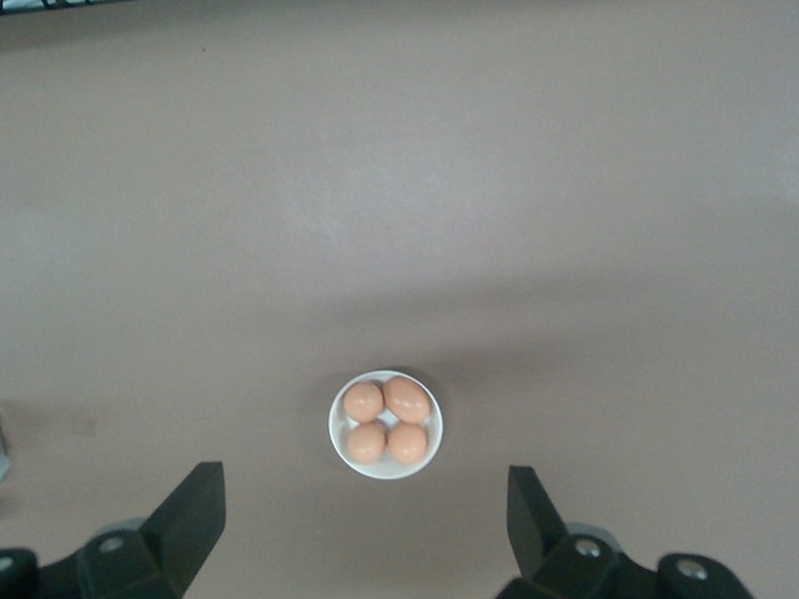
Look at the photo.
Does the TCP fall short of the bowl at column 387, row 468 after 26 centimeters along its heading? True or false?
True.
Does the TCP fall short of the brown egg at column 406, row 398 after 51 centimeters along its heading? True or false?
False.
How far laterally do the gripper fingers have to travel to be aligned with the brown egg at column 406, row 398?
Right 0.7 inches.
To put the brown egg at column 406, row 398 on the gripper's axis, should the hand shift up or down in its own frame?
Down.
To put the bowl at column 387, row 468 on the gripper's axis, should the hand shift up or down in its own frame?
Down.
